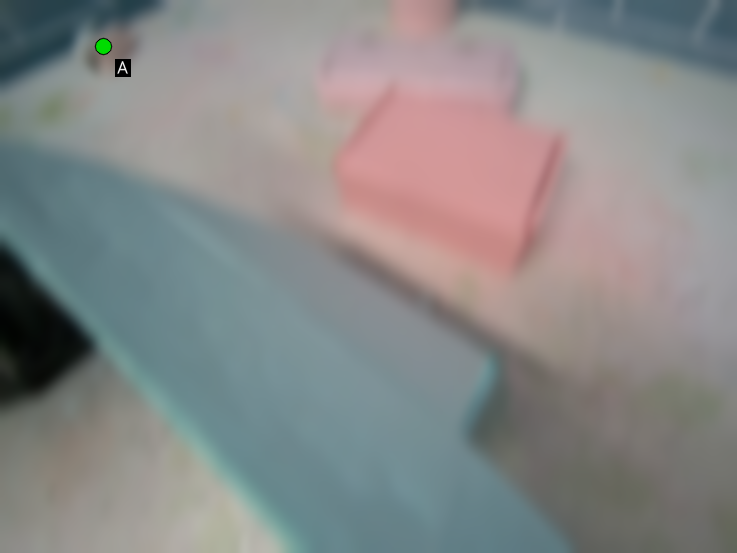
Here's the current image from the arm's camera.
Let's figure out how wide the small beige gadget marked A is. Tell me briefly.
Around 6.4cm, I'd say.
